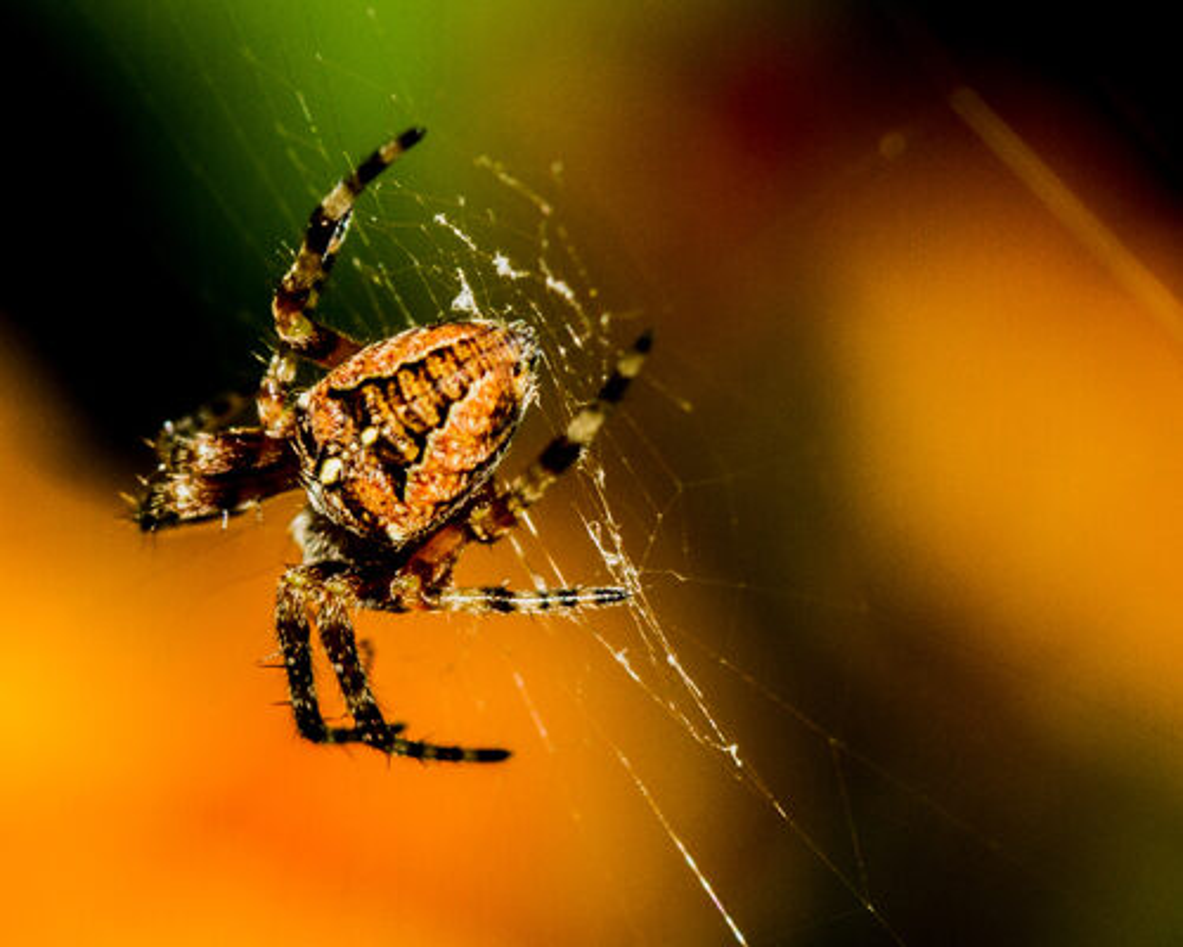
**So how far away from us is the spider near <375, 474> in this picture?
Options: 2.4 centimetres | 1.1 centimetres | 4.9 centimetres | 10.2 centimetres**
4.9 centimetres

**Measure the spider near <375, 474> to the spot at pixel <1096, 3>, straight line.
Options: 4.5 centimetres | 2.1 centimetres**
4.5 centimetres

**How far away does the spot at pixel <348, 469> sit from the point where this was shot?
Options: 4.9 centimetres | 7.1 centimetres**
4.9 centimetres

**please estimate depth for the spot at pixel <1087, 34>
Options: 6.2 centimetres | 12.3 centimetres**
6.2 centimetres

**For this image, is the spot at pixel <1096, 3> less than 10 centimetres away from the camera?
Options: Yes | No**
Yes

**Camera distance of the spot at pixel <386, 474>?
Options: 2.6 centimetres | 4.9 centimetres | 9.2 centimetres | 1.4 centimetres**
4.9 centimetres

